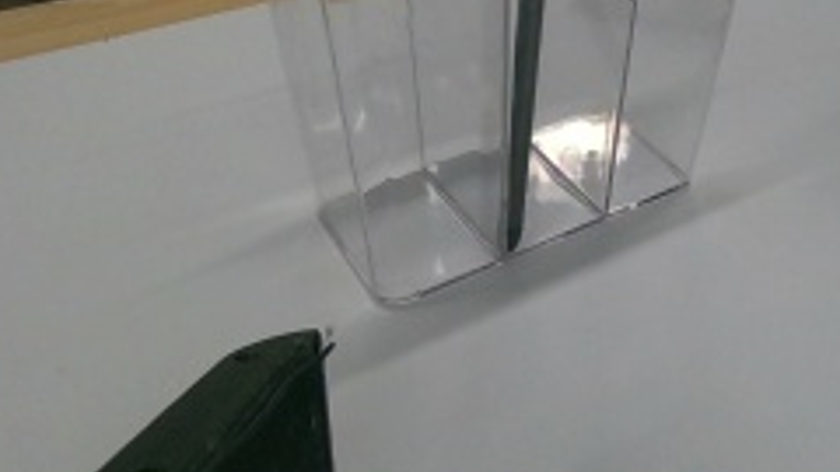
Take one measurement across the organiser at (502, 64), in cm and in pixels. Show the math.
Real span: about 12.9 cm
Edges: (299, 106), (705, 106)
Span in pixels = 705 - 299 = 406 px
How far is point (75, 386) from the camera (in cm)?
21.5
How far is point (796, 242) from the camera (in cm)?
26.6
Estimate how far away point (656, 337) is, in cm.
23.5
